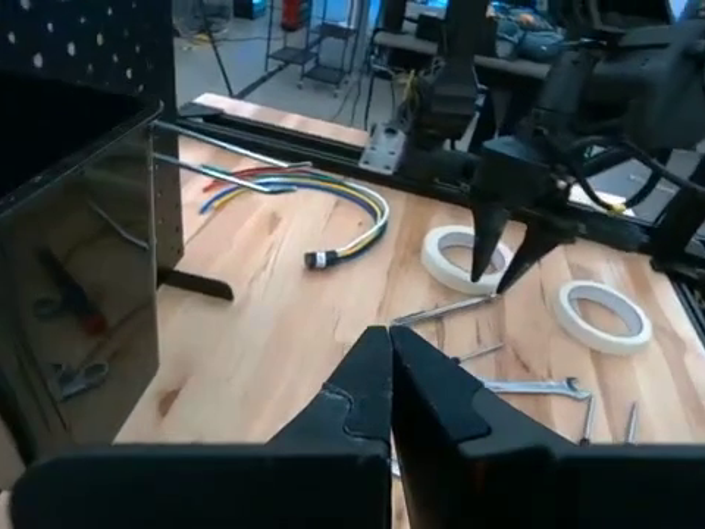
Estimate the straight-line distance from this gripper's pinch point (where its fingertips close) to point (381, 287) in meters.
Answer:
0.403

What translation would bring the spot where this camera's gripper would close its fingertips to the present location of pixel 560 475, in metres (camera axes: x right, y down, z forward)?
(0.007, -0.004, -0.074)

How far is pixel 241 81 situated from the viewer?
3.424 meters

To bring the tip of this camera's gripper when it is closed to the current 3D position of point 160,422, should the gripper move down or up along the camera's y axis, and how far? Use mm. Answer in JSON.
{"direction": "down", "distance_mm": 95}

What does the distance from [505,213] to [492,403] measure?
373mm

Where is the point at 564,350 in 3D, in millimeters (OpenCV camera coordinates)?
(215, 87, 483)

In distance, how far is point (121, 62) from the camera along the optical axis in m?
0.293

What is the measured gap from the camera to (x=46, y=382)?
0.146 metres

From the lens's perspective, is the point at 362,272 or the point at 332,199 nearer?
the point at 362,272

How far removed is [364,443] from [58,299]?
123mm

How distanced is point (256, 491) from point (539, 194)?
348 mm

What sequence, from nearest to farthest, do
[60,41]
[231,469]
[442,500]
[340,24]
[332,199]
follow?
1. [231,469]
2. [442,500]
3. [60,41]
4. [332,199]
5. [340,24]

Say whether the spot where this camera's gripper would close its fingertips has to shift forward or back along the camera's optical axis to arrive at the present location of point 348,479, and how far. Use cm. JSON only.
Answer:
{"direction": "back", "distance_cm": 7.4}

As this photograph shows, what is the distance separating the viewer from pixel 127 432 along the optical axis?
1.095 feet

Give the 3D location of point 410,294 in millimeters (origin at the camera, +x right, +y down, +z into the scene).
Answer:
(62, 32, 511)

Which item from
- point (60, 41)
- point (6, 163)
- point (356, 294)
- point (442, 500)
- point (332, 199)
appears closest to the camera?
point (442, 500)

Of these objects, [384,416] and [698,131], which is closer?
[384,416]

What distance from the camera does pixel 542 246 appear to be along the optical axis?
401 millimetres

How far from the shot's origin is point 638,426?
41.9cm

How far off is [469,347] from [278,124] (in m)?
0.523

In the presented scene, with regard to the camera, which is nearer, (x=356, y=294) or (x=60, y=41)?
(x=60, y=41)

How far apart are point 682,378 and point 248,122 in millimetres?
657

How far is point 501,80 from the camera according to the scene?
108.1 cm

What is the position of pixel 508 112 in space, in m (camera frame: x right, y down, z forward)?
(0.369, -0.359, 1.128)

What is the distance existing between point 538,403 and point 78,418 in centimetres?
37.1

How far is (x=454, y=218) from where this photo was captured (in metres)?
0.655

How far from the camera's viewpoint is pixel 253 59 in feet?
12.652
